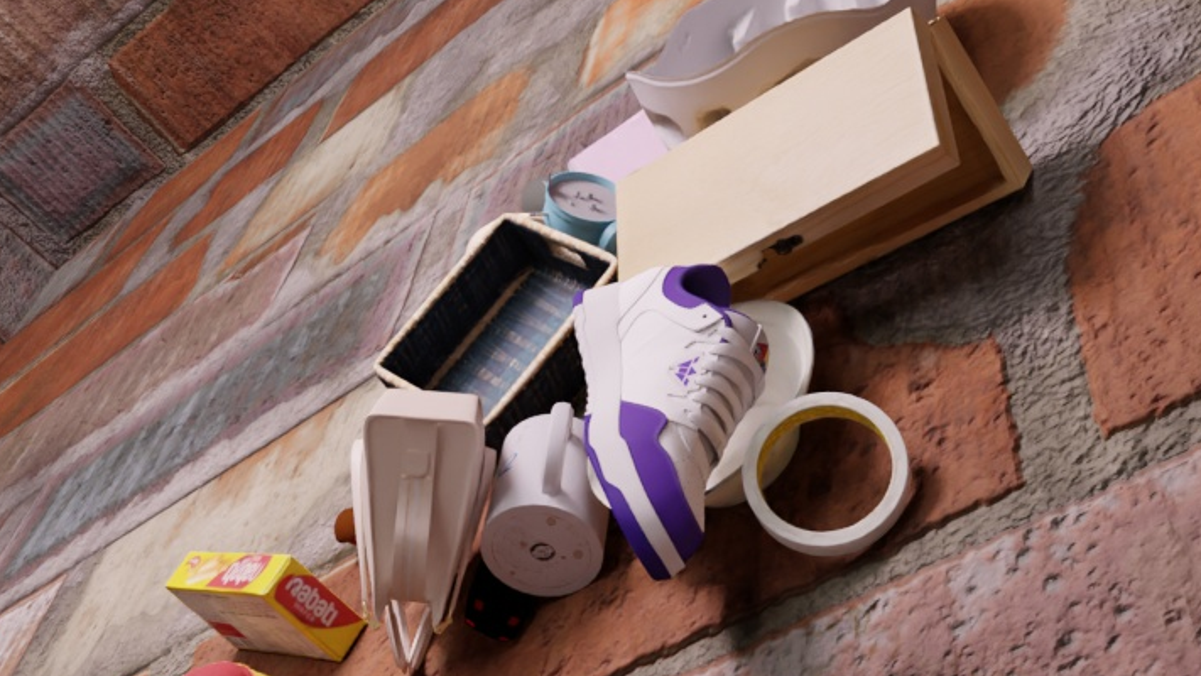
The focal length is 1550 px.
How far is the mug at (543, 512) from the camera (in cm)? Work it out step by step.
Opposite edges: (568, 403), (522, 593)
True span ~ 13.4 cm
Apparent span = sqrt((568 - 522)**2 + (593 - 403)**2) = 195 px
Depth = focal length * true span / apparent span = 1550 * 13.4 / 195 = 106.5 cm
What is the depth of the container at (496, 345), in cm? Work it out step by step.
Opposite edges: (602, 250), (488, 447)
True span ~ 18.9 cm
Apparent span = sqrt((602 - 488)**2 + (447 - 250)**2) = 228 px
Depth = focal length * true span / apparent span = 1550 * 18.9 / 228 = 128.5 cm
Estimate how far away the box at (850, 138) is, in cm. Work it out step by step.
Opposite edges: (622, 279), (979, 74)
True span ~ 27.9 cm
Apparent span = sqrt((979 - 622)**2 + (279 - 74)**2) = 412 px
Depth = focal length * true span / apparent span = 1550 * 27.9 / 412 = 105.0 cm
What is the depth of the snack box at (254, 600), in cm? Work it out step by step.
Opposite edges: (205, 552), (334, 661)
True span ~ 14.1 cm
Apparent span = sqrt((334 - 205)**2 + (661 - 552)**2) = 169 px
Depth = focal length * true span / apparent span = 1550 * 14.1 / 169 = 129.3 cm
